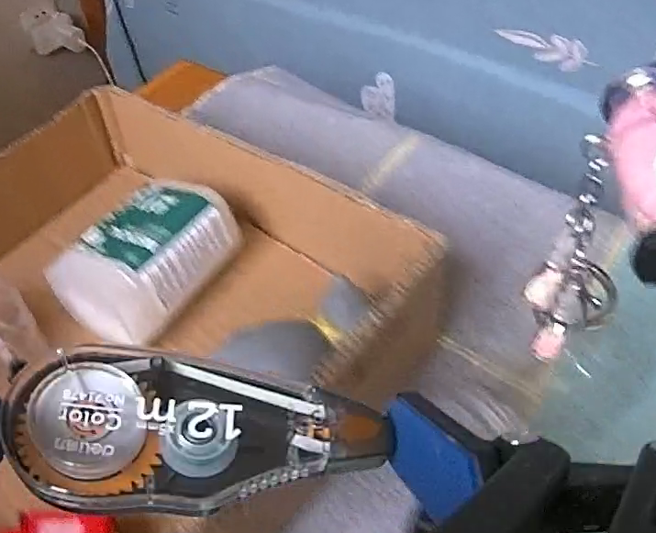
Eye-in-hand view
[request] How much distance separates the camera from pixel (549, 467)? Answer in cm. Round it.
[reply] 9 cm
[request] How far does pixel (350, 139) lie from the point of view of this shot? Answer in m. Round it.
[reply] 0.46 m
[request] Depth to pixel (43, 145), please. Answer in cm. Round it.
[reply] 38 cm
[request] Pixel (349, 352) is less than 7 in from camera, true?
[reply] No
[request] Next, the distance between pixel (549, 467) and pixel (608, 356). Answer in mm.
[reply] 270 mm
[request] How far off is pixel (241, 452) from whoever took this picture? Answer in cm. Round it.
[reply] 13 cm
